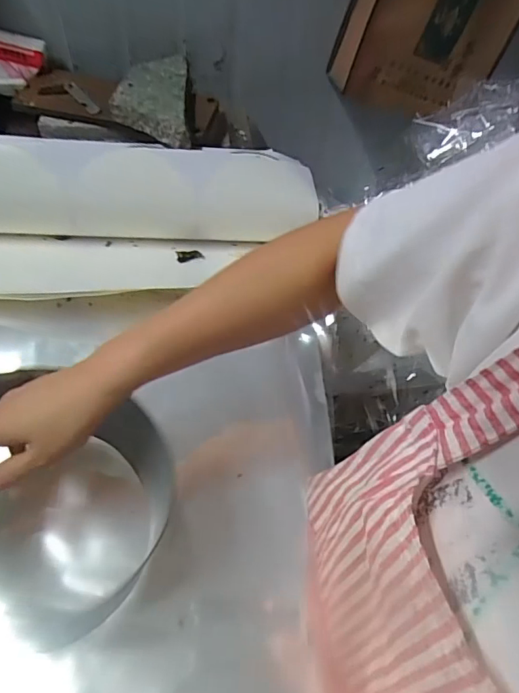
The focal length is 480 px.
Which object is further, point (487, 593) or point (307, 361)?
point (307, 361)

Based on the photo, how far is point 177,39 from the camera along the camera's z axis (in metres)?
0.88

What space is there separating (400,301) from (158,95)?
0.60 m

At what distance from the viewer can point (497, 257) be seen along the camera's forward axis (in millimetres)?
235

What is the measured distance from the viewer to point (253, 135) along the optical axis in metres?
0.93

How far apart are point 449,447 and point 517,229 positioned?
106 millimetres

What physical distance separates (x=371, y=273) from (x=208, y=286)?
0.12 m

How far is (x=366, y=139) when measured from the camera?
3.099ft

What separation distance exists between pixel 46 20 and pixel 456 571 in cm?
96.1

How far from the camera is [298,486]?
0.57 meters

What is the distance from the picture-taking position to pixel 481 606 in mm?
195

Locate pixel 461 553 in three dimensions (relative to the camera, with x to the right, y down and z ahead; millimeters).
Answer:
(87, 89, 206)

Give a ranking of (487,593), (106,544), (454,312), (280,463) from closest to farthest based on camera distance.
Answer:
(487,593)
(454,312)
(106,544)
(280,463)

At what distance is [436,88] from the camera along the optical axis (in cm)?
86.0

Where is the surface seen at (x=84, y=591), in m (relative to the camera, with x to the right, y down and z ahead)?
(-0.153, 0.214, 0.416)

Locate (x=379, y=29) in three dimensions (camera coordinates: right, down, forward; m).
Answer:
(0.189, -0.499, 0.751)

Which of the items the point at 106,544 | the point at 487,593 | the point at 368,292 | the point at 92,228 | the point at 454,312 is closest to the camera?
the point at 487,593

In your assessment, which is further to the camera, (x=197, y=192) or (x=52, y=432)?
(x=197, y=192)

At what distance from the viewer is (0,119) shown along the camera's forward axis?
2.657ft

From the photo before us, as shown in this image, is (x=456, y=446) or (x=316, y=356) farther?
(x=316, y=356)

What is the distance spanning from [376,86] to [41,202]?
61.6cm

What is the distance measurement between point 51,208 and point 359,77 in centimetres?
57.0

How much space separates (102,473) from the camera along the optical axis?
47.3cm
